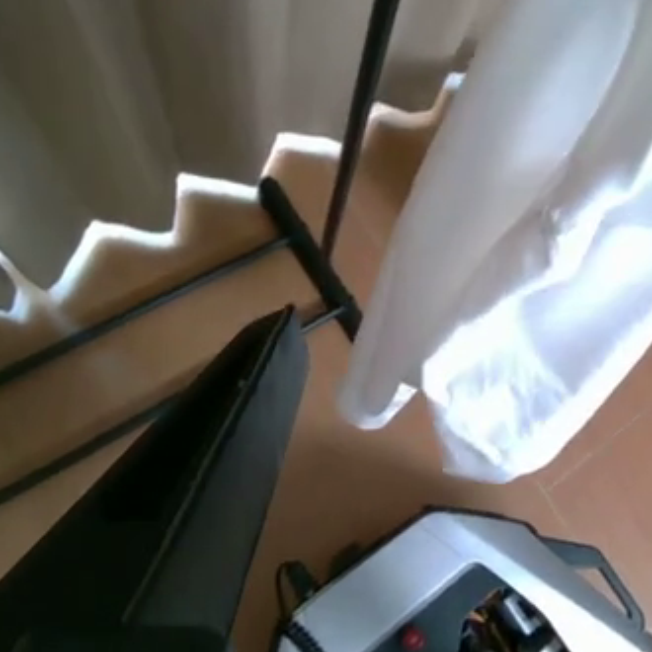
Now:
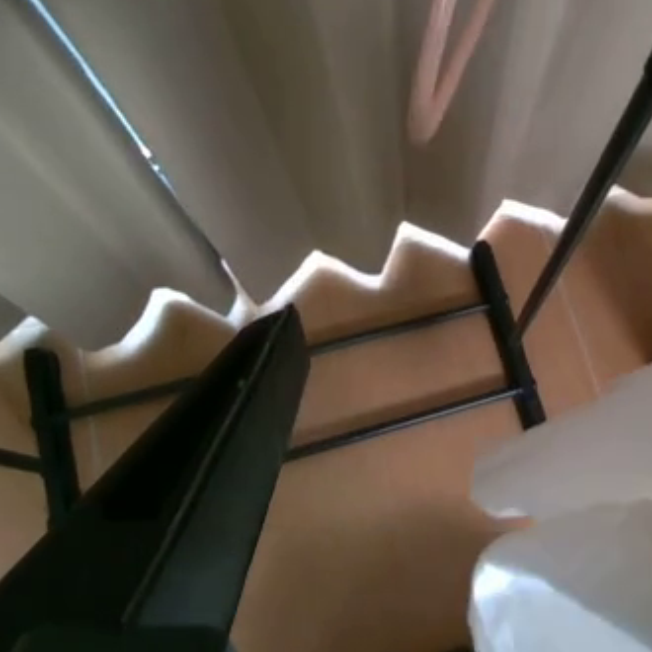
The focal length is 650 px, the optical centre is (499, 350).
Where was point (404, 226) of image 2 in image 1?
[182, 177]
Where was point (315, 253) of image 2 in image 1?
[94, 224]
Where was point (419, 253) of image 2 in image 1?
[205, 202]
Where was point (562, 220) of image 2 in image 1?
[337, 144]
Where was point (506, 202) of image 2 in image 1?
[281, 135]
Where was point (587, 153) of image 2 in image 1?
[345, 75]
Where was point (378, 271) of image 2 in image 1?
[168, 228]
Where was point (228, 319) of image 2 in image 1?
[10, 313]
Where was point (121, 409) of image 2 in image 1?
out of view
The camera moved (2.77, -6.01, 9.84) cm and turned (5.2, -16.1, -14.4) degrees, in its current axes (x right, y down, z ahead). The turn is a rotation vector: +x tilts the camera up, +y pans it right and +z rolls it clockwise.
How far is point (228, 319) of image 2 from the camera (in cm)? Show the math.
In image 1: (10, 313)
Lens distortion: small
Corrected for the turn = (10, 313) rotated by (-5.2, 16.1, 14.4) degrees = (265, 291)
Disparity in x = 265 - 228 = 37 px
Pixels from centre = 265 - 499 = -234 px
Depth = (focal length × move right - pixels from centre × move ahead) / disparity = (650 × 2.77 - (-234) × 9.84) / 37 = (1800.5 - (-2302.56)) / 37 = 4103.06 / 37 = 110.9 cm
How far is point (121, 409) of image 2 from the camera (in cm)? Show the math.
In image 1: out of view, so can't triangulate
Estimated depth ≈ 104.6 cm
